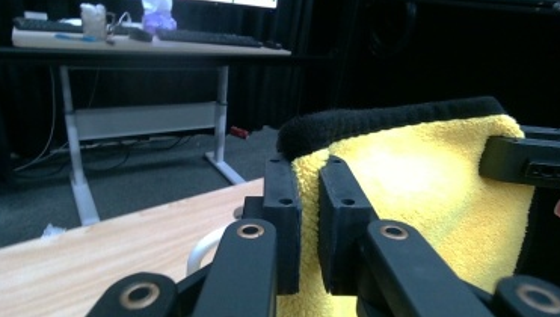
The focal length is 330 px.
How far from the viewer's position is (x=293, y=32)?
7.799 feet

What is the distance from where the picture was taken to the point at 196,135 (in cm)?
227.7

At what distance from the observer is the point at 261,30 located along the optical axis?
2.211 m

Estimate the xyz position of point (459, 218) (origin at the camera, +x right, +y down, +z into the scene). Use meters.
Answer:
(0.095, 0.032, 0.175)

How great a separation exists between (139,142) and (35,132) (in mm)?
556

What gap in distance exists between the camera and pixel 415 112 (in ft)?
0.505

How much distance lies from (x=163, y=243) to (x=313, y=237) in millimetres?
397

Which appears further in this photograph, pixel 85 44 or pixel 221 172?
pixel 221 172

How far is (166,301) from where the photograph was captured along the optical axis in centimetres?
5.5

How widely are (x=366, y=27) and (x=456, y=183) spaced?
146.8cm

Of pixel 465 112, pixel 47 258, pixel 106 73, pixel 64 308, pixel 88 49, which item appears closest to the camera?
pixel 465 112

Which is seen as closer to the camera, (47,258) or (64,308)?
(64,308)

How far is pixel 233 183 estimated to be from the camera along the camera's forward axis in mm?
1776

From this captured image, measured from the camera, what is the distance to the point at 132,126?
1618 millimetres

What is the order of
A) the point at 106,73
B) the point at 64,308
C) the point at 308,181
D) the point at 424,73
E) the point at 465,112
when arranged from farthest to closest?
the point at 106,73 → the point at 424,73 → the point at 64,308 → the point at 465,112 → the point at 308,181

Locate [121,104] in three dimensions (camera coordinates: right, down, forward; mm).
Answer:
(-864, -292, 1758)

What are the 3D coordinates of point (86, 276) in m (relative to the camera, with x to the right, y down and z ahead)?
(-0.226, 0.139, 0.373)

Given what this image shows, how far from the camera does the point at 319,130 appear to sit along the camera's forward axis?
0.115 meters

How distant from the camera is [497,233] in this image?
18.4 centimetres

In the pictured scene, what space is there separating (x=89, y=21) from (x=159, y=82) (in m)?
0.782

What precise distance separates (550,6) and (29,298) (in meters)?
1.343

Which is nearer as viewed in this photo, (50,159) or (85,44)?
(85,44)

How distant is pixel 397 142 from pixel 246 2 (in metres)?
1.656
